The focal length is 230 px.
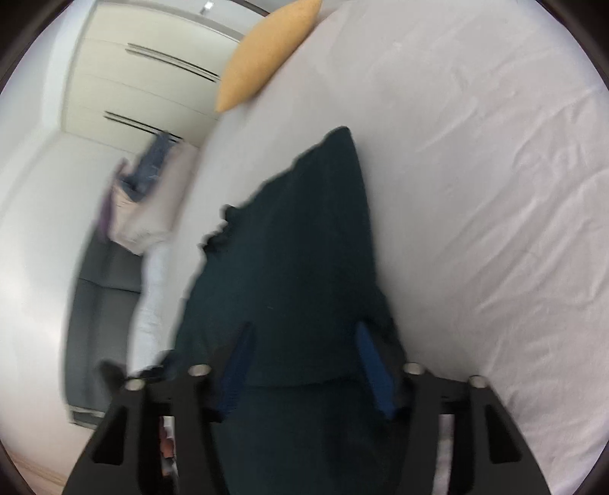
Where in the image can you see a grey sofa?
[102, 304]

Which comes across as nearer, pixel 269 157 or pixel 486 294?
pixel 486 294

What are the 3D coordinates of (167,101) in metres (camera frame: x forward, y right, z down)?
(1.504, -1.296, -1.516)

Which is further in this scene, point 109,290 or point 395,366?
point 109,290

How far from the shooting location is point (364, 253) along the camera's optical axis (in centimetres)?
12.3

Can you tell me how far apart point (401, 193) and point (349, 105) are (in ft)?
0.395

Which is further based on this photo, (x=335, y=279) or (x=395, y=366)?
(x=335, y=279)

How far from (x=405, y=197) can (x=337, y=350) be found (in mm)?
90

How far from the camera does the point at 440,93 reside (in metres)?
0.102

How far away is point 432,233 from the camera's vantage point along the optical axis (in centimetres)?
10.0

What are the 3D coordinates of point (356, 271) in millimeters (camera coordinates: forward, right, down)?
(121, 27, 4)

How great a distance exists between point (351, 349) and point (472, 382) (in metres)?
0.063

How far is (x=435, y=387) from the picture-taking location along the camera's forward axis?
0.203ft

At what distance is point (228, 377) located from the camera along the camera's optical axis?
0.076 meters

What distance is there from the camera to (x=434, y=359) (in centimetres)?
8.5

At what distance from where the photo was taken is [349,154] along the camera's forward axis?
0.141 m

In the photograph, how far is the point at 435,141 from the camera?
104mm

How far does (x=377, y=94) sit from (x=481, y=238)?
0.148 meters
